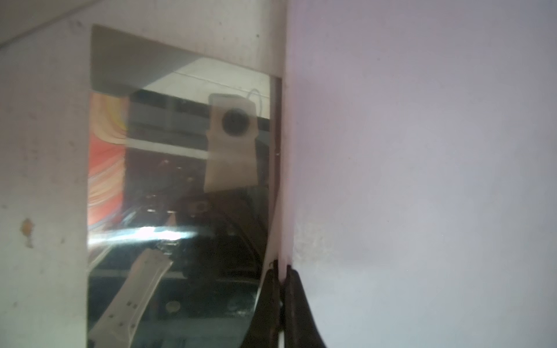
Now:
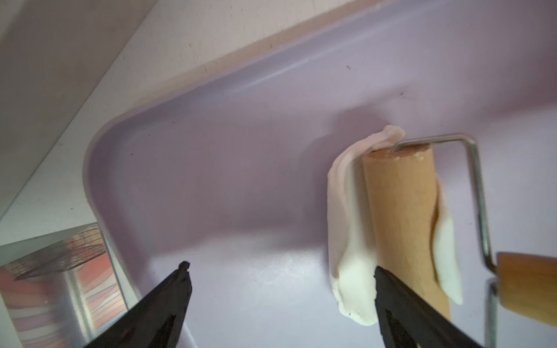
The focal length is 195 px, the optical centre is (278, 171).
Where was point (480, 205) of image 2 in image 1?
out of view
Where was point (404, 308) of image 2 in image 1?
on the gripper
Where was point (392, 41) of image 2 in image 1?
out of view
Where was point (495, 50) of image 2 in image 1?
out of view
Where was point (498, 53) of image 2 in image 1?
out of view
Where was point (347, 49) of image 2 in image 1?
out of view
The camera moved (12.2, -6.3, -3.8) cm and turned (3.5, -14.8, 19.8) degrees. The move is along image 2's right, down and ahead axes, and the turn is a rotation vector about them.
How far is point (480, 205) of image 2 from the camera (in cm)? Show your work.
In image 1: out of view, so can't triangulate
Depth ≈ 12.5 cm
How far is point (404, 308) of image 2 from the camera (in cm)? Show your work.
In image 1: it moves with the camera, so can't triangulate
Depth ≈ 7.2 cm
